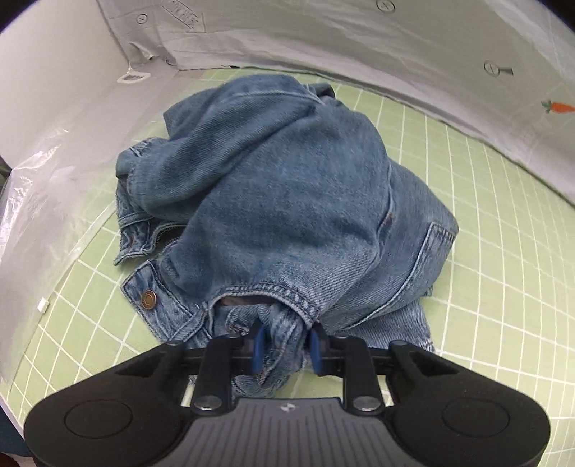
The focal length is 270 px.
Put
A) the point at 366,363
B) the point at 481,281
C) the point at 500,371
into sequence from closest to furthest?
1. the point at 366,363
2. the point at 500,371
3. the point at 481,281

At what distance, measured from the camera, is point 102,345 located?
187 millimetres

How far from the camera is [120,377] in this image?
0.216ft

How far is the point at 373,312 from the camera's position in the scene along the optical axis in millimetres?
166

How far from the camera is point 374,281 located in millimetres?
161

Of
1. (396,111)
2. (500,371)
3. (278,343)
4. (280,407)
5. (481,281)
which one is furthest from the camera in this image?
(396,111)

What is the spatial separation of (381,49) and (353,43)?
1.88 inches

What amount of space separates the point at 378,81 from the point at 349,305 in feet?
1.363

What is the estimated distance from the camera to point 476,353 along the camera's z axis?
190 mm

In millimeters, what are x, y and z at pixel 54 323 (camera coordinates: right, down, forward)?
(-220, 58, 192)

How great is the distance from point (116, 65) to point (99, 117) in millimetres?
209

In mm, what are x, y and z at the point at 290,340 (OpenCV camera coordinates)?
(5, 35, 122)

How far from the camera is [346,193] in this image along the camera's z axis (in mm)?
154

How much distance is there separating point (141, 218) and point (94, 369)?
140mm

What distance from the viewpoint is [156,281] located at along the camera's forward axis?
0.206m

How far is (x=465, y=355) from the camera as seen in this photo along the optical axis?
0.190 metres

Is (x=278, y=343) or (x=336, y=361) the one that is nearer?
(x=336, y=361)

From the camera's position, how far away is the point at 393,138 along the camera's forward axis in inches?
12.31

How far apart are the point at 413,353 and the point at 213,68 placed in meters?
0.555

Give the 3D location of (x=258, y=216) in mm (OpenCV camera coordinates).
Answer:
(-13, -28, 155)

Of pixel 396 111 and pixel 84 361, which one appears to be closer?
pixel 84 361

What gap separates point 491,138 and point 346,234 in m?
0.436

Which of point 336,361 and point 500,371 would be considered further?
point 500,371
